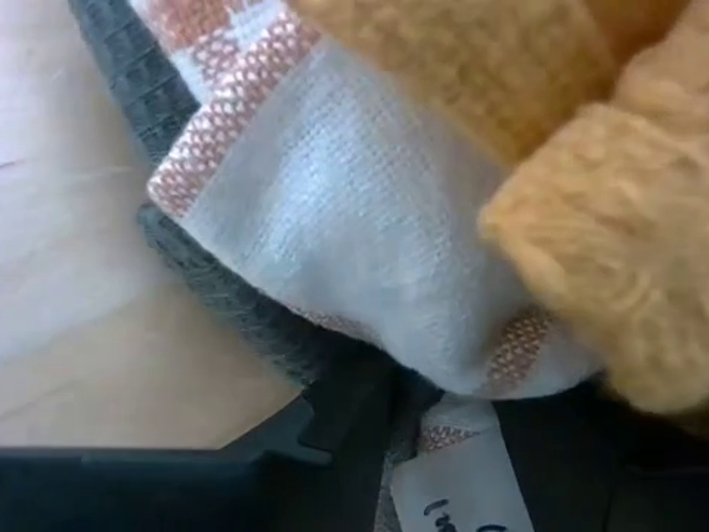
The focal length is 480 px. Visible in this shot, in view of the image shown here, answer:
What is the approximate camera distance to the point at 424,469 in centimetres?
10.1

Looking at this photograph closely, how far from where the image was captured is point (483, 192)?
2.45 inches

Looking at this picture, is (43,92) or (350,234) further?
(43,92)

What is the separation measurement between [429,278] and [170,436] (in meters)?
0.066

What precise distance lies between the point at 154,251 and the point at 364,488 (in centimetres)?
6.2

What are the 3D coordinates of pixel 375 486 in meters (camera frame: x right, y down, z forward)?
(0.004, 0.038, 0.082)

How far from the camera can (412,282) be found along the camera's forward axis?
2.66 inches

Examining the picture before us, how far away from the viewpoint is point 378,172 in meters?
0.063

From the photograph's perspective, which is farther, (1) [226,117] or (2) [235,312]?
(2) [235,312]

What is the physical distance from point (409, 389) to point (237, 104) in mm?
60

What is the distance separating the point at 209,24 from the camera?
0.220ft

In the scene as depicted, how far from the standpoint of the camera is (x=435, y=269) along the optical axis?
6.6cm

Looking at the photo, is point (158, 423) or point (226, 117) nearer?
point (226, 117)

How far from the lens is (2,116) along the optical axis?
0.088 metres

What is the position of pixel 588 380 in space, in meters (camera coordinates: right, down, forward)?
(0.036, 0.018, 0.071)

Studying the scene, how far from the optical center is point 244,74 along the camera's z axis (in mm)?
63

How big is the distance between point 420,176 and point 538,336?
2.8 cm

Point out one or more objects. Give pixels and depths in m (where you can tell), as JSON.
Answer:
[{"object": "grey cloth", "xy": [235, 296], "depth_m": 0.093}, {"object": "paper tag", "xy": [448, 495]}]
